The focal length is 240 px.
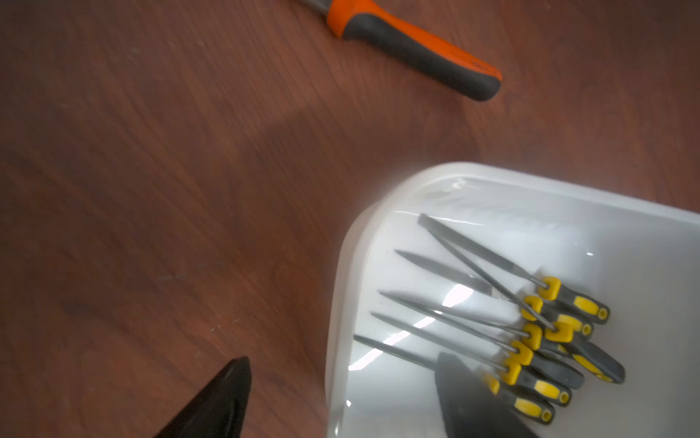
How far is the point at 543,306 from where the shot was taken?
176 millimetres

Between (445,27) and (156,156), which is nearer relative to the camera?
(156,156)

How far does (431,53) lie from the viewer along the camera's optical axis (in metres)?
0.139

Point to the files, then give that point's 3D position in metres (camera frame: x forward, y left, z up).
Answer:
(492, 323), at (0.178, -0.106, -0.070)

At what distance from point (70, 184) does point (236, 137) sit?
0.270 ft

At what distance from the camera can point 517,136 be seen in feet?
0.589

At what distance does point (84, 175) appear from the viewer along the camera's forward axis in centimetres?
12.3

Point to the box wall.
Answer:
(341, 265)

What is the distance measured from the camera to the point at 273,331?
0.484 ft

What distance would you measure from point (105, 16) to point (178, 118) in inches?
2.13

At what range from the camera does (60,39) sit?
118 millimetres

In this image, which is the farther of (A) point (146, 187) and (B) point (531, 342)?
(B) point (531, 342)

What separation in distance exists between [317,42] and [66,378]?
21.7 cm

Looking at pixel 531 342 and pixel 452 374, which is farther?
pixel 531 342

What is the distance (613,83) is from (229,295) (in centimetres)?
32.5

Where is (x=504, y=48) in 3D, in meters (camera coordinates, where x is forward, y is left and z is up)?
(0.173, -0.112, 0.114)

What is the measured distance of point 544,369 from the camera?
170 mm

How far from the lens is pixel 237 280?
14.2 centimetres

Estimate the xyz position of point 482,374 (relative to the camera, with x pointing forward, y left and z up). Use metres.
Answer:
(0.178, -0.099, -0.105)
